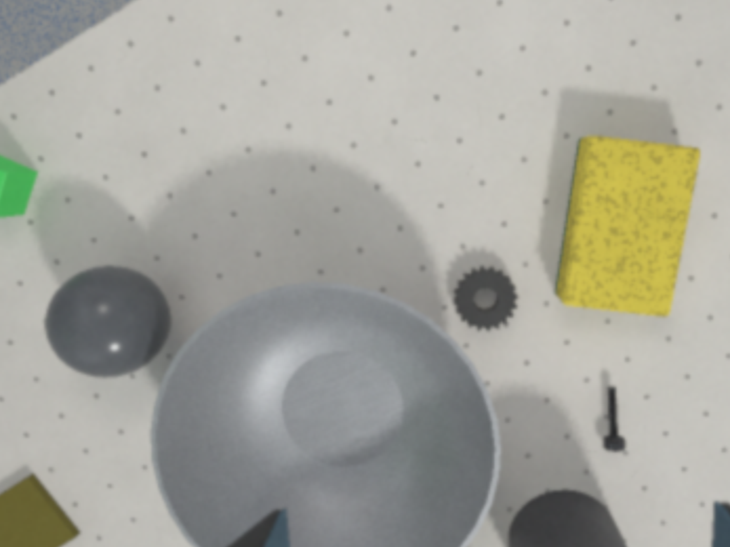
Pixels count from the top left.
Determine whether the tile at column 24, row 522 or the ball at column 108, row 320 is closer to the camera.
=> The ball
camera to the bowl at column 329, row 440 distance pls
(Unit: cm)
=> 41.4 cm
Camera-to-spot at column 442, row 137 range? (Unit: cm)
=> 37.4 cm
